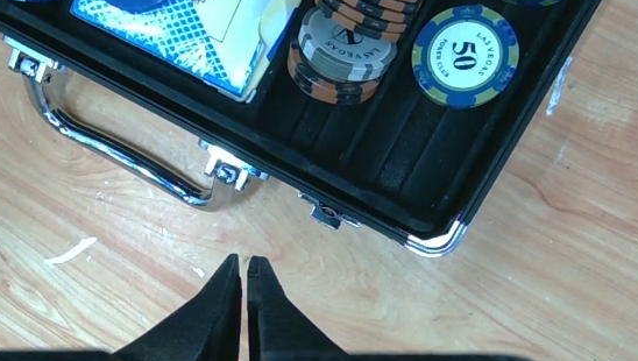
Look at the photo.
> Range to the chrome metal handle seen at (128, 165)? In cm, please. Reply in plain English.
About 24.0 centimetres.
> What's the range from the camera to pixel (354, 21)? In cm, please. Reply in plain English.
Close to 19.3 centimetres.
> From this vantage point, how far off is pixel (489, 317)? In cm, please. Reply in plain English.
It's about 23.9 centimetres away.
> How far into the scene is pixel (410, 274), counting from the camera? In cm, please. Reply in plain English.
24.1 centimetres, roughly.
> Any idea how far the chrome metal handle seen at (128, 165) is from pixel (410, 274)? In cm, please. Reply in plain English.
About 14.6 centimetres.
